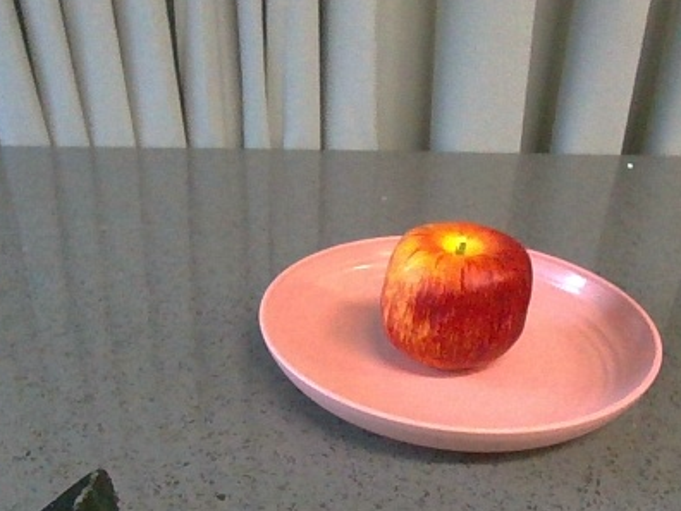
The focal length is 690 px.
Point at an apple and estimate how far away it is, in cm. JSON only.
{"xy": [456, 295], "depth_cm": 29.9}
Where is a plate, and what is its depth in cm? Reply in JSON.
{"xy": [590, 377], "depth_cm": 33.0}
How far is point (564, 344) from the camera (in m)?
0.357
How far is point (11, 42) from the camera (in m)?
0.657
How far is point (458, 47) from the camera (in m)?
0.676
